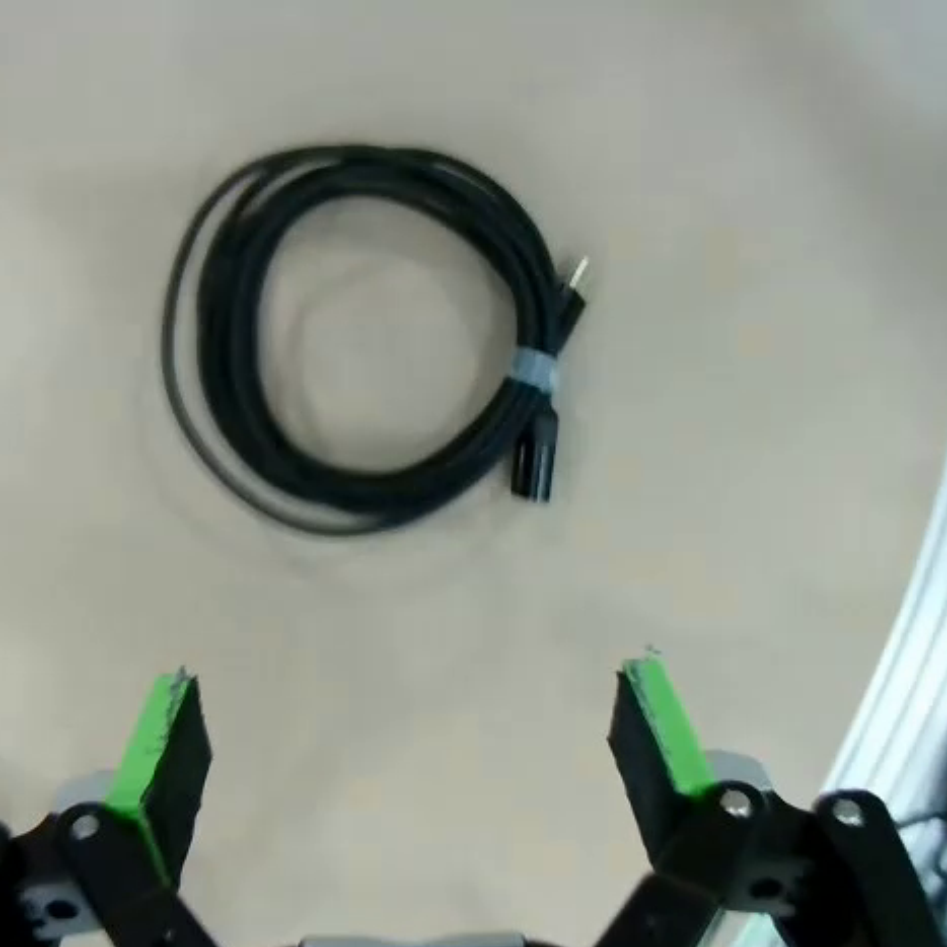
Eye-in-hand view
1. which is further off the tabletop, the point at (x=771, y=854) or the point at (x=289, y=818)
The point at (x=771, y=854)
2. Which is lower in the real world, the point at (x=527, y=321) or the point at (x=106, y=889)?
The point at (x=527, y=321)
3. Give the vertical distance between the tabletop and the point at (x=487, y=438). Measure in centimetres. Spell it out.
Two centimetres
